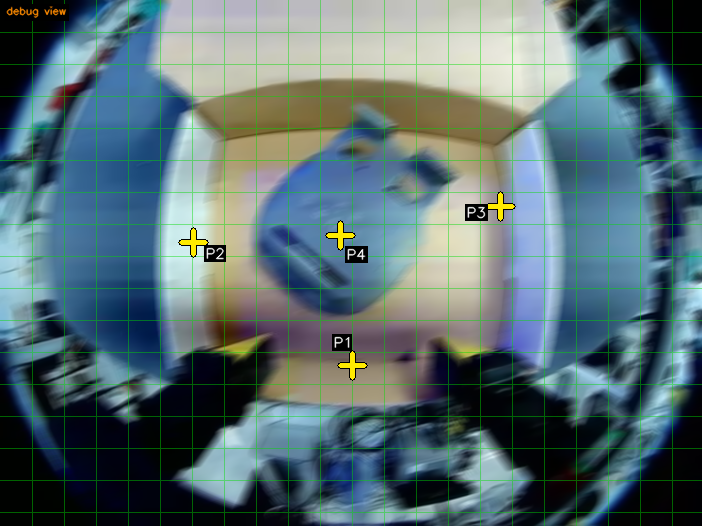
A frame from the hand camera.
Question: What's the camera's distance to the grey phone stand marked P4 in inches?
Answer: The distance from the camera to the grey phone stand marked P4 is 3.9 inches.

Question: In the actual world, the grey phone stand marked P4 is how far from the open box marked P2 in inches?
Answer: The segment joining the grey phone stand marked P4 and the open box marked P2 has a length of 3.4 inches.

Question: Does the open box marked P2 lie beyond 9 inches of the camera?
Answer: No

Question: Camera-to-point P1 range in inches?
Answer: The distance from the camera to point P1 is 4.5 inches.

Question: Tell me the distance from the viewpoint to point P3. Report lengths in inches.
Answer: Point P3 sits 4.7 inches from the camera.

